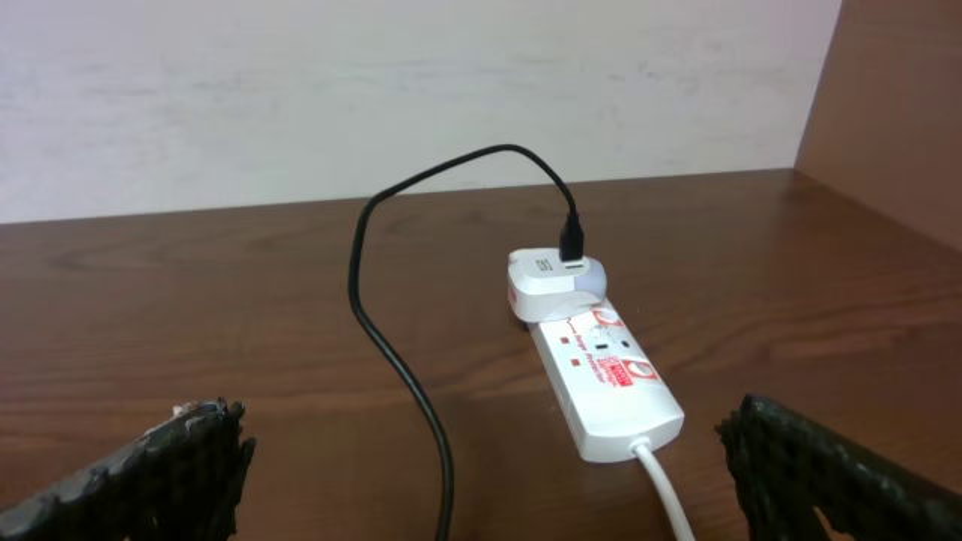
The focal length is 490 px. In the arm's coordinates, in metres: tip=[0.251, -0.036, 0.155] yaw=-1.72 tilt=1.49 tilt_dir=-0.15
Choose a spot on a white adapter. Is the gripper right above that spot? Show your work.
White adapter: at (556, 287)
Where the gripper would land: below the image
Error right in the image ≈ 0.050 m
Error up in the image ≈ 0.224 m
Image right, in the arm's axes = (cos(yaw), sin(yaw)) = (cos(-1.72), sin(-1.72)) = (-0.149, -0.989)
Image up, in the arm's axes = (-sin(yaw), cos(yaw)) = (0.989, -0.149)
Move = error right × image right + error up × image up = 0.050 × (-0.149, -0.989) + 0.224 × (0.989, -0.149) = (0.214, -0.083) m
Target = tip + move = (0.251, -0.036) + (0.214, -0.083) = (0.465, -0.119) m
Length of the move = √(0.214² + (-0.083)²) = 0.230 m
Lined up (within 0.02 m)? 0.230 ≥ 0.02, so no
